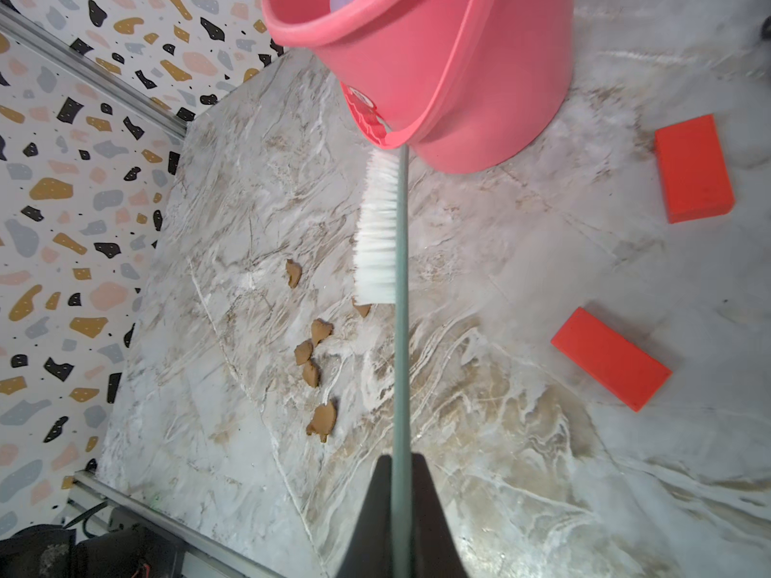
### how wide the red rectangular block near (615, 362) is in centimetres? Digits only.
3

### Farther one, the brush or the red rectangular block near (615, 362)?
red rectangular block

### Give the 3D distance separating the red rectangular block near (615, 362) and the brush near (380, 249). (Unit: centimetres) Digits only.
17

